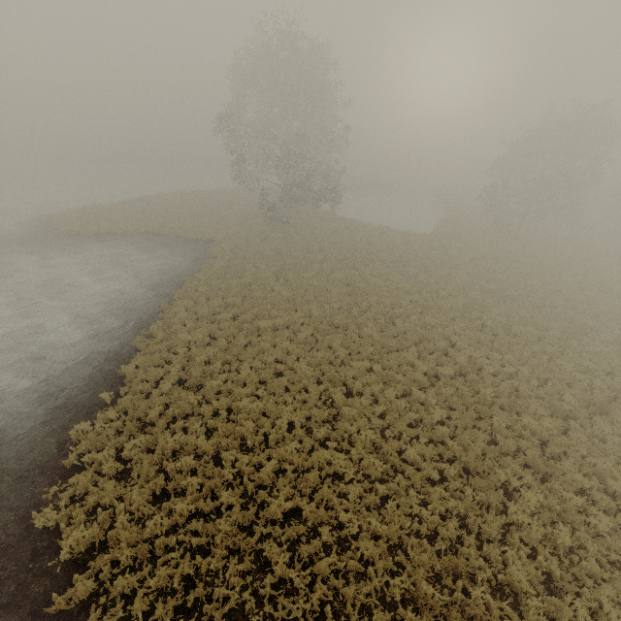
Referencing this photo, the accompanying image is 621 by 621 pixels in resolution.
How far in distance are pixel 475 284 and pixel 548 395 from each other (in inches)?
481

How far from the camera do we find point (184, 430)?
1152 centimetres

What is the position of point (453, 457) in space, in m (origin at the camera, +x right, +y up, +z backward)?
(5.25, -5.39, -11.39)

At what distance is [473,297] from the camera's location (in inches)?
885

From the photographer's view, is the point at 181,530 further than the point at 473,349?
No

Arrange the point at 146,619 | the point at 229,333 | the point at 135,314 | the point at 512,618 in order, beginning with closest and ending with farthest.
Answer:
the point at 146,619 → the point at 512,618 → the point at 229,333 → the point at 135,314

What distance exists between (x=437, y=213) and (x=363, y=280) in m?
33.6

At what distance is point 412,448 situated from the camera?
1087 centimetres

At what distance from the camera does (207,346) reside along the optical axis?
1584 cm

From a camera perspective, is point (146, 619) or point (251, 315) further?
point (251, 315)

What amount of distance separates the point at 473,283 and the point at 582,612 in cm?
2091

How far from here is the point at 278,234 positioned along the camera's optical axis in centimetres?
3159

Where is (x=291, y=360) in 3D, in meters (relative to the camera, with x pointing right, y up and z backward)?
(-0.91, -2.40, -14.91)

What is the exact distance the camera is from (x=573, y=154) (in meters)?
34.1

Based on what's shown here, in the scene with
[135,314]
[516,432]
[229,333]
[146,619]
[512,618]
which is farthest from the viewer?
[135,314]

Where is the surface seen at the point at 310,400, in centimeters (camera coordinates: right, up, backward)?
(2, -364, -1259)

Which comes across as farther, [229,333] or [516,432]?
[229,333]

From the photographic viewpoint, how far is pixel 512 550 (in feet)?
28.9

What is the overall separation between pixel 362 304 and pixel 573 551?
13944mm

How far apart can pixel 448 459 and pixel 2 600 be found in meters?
12.9
